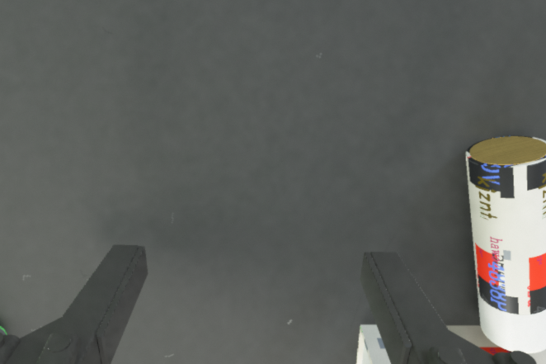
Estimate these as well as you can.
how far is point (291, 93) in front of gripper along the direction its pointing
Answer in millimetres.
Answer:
15
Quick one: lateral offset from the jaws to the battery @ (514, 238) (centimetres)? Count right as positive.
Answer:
7.5
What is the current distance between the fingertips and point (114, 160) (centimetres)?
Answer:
5.7
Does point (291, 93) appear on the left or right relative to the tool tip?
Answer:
right
